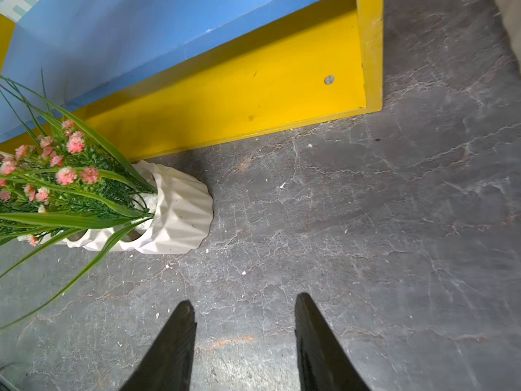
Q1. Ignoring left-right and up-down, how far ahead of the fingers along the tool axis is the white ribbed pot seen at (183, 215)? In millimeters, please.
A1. 144

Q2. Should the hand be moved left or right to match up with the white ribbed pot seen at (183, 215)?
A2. left

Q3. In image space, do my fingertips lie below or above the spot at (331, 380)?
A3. above

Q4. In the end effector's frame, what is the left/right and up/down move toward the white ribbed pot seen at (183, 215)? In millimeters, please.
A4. left: 59, down: 53

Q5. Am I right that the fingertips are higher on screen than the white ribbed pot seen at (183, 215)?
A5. no

